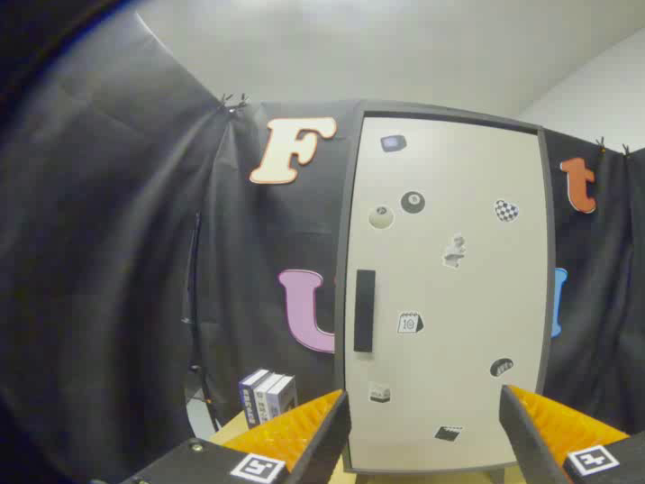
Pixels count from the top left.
larger camera distance the spot at pixel column 586, row 374 or the spot at pixel column 339, row 282: spot at pixel column 586, row 374
the dark vertical handle at column 364, row 311 → the tall cabinet at column 447, row 293 length (cm): 14.6
the tall cabinet at column 447, row 293 z distance from camera (cm): 45.6
front-most of the spot at pixel column 636, row 196, the dark vertical handle at column 364, row 311: dark vertical handle at column 364, row 311
range to the spot at pixel column 402, row 456 (cm): 42.6
the spot at pixel column 206, row 378 depth beyond the spot at pixel column 377, row 254 (cm): 49.1
